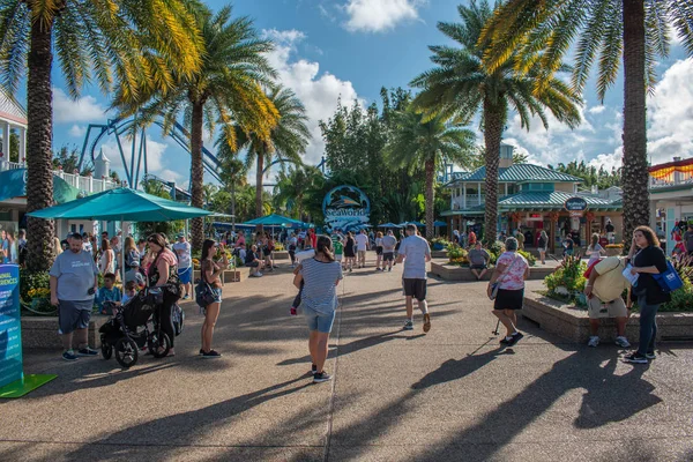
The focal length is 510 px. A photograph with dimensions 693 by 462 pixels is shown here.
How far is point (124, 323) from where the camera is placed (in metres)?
6.03

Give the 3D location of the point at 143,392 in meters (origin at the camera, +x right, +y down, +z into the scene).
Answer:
(-2.04, 1.62, 5.12)

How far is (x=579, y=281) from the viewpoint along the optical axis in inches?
329

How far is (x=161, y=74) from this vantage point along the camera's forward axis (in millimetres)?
11414

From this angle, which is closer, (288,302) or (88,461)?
(88,461)

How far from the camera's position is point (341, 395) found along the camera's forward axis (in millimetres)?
4973

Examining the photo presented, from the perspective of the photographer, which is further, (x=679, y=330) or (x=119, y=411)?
(x=679, y=330)

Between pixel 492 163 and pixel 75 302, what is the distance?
15806mm

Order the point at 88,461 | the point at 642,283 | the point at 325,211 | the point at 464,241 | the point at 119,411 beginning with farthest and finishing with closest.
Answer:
the point at 325,211
the point at 464,241
the point at 642,283
the point at 119,411
the point at 88,461

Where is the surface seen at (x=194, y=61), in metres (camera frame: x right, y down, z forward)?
(-3.26, -3.63, 10.95)

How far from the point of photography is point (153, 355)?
654 centimetres

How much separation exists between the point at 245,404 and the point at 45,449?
161 cm

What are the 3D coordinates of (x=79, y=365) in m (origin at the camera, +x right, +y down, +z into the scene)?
(-3.19, 1.60, 6.08)

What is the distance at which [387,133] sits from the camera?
47344 millimetres

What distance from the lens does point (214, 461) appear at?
3.60 meters

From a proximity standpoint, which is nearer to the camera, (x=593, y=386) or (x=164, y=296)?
(x=593, y=386)

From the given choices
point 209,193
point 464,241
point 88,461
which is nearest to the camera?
point 88,461

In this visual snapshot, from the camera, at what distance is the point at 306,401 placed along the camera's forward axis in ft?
15.8

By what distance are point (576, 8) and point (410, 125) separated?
2046 centimetres

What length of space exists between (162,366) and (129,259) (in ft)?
21.1

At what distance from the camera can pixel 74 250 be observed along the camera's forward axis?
20.2 ft

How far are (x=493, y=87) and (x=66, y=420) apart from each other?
17.4 meters

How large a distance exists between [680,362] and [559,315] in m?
1.73
